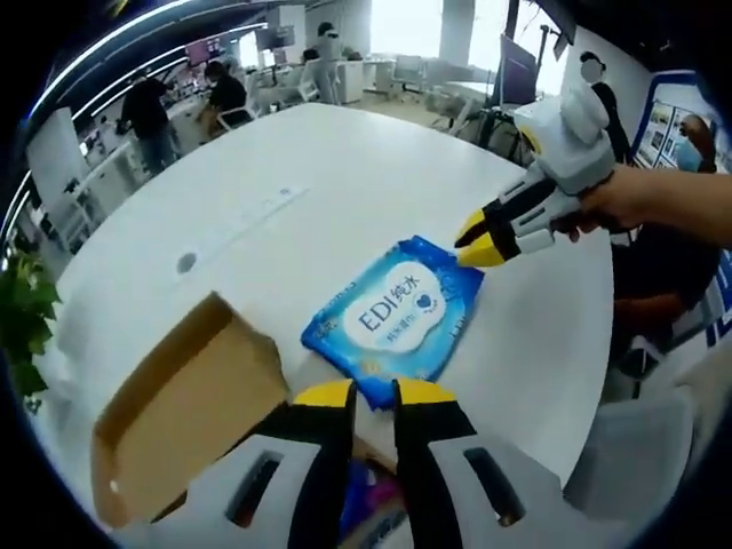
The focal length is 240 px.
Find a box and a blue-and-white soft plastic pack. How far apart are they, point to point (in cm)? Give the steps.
Box: at (209, 382), depth ≈ 18.1 cm
Blue-and-white soft plastic pack: at (392, 326), depth ≈ 21.5 cm
Gap across the image ≈ 19.1 cm
Depth gap = 21.5 − 18.1 = 3.4 cm
Distance = √(gap across the image² + depth gap²) = √(19.1² + 3.4²) = 19.4 cm
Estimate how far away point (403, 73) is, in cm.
321.1
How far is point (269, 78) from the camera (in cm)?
230.1
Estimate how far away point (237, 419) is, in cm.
16.3
